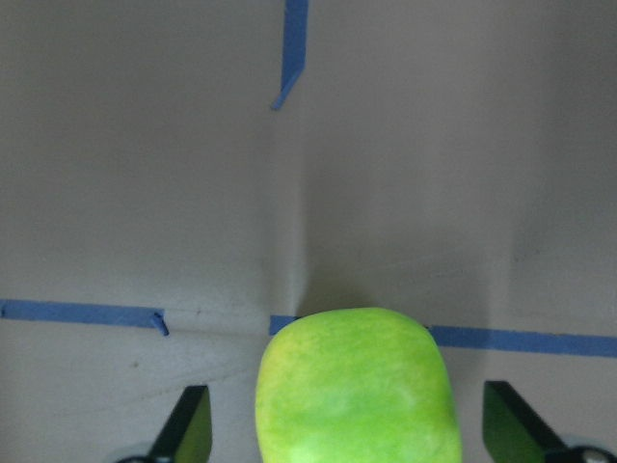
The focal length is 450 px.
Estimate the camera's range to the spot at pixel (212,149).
202 mm
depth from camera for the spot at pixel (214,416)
221 mm
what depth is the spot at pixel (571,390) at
210 mm
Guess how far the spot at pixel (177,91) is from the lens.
199 mm
